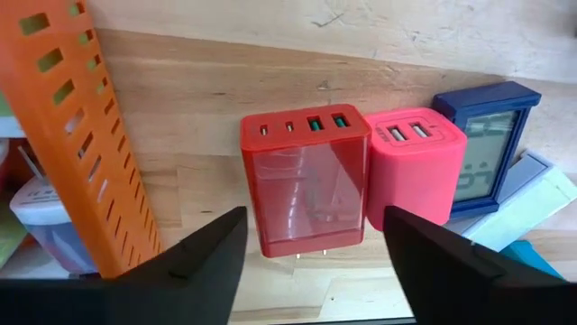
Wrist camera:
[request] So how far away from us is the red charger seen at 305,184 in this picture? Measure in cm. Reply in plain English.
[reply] The camera's distance to the red charger seen at 305,184 comes out to 10.5 centimeters.
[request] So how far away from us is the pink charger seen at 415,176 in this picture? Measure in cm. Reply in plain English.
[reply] The camera's distance to the pink charger seen at 415,176 comes out to 10.1 centimeters.
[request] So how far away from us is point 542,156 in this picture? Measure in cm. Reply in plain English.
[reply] The camera's distance to point 542,156 comes out to 14.2 centimeters.
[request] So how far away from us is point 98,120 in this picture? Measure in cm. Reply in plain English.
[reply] The camera's distance to point 98,120 comes out to 8.4 centimeters.
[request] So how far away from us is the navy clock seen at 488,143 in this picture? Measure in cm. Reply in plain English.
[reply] The camera's distance to the navy clock seen at 488,143 comes out to 12.1 centimeters.
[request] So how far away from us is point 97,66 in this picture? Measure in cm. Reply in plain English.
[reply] The camera's distance to point 97,66 comes out to 8.8 centimeters.
